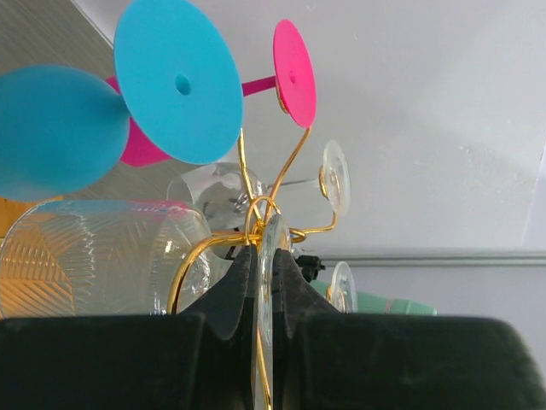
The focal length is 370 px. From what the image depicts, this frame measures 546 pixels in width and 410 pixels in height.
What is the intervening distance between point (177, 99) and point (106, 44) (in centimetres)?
46.0

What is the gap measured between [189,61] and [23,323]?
15.9 centimetres

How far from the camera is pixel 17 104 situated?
0.670ft

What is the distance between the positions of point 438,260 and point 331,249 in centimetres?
29.2

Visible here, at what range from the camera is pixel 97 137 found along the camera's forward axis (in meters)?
0.21

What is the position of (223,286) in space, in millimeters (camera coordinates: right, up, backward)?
(-13, -22, -98)

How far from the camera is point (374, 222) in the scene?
0.91 meters

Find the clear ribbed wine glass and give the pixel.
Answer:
[95,256]

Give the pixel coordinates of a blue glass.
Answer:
(36, 128)

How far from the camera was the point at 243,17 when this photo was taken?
0.49 meters

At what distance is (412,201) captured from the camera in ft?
2.64

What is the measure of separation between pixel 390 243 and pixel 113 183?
732 mm

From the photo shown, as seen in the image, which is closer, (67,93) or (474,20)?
(67,93)

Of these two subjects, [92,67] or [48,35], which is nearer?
[48,35]

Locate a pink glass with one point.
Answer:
[293,73]

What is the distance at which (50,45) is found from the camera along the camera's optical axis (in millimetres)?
454

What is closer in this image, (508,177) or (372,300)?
(372,300)

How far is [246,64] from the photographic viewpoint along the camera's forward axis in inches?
22.07

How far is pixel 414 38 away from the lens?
0.48 m

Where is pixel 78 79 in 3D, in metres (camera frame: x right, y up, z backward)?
(-0.110, 0.071, -0.205)
